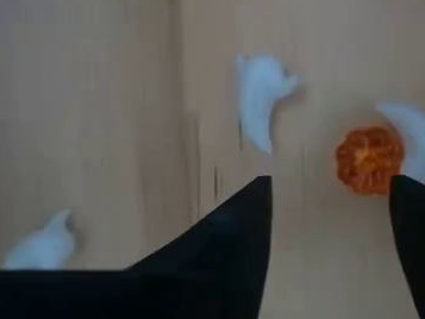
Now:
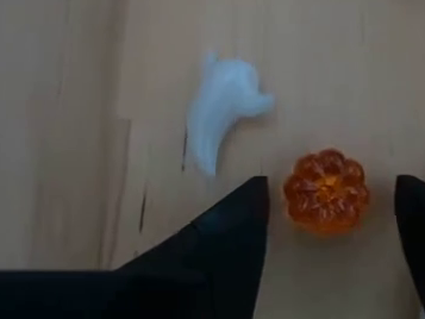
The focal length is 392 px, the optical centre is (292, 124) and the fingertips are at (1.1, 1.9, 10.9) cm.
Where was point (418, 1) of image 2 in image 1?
out of view
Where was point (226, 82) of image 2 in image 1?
[258, 74]
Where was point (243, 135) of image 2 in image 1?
[285, 113]
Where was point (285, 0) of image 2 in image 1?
out of view
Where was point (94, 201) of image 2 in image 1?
[181, 181]
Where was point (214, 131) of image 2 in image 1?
[260, 115]
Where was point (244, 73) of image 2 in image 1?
[270, 64]
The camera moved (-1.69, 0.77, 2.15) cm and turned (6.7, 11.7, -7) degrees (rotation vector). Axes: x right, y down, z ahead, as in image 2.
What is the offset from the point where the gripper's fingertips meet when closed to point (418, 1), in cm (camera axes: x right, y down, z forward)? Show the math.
Match in image 1: out of view, so can't triangulate
Depth by eye ≈ 12.0 cm
Right of the camera = (x - centre x) * depth / focal length = (418 - 292) * 12.0 / 392 = 3.9 cm
Down from the camera = (y - centre y) * depth / focal length = (1 - 124) * 12.0 / 392 = -3.8 cm
From the fingertips = (right, down, depth) - fingertips = (3.9, -3.8, 12.0) - (1.1, 1.9, 10.9) = (2.8, -5.7, 1.1) cm
Is that point where the fingertips would close? no
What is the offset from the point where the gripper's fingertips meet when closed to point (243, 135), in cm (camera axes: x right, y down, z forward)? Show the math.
Match in image 1: (285, 113)
Lens distortion: small
Without the rotation = (285, 113) rotated by (-6.7, -11.7, 7) degrees = (202, 153)
Disparity in x = 202 - 243 = -41 px
Pixels from centre = 202 - 292 = -90 px
Depth = (focal length * move right - pixels from centre * move ahead) / disparity = (392 * (-1.69) - (-90) * 2.15) / (-41) = (-662.48 - (-193.5)) / (-41) = -468.98 / (-41) = 11.4 cm
Right of the camera = (x - centre x) * depth / focal length = (243 - 292) * 11.4 / 392 = -1.4 cm
Down from the camera = (y - centre y) * depth / focal length = (135 - 124) * 11.4 / 392 = 0.3 cm
From the fingertips = (right, down, depth) - fingertips = (-1.4, 0.3, 11.4) - (1.1, 1.9, 10.9) = (-2.5, -1.6, 0.5) cm
Is that point where the fingertips would close? maybe
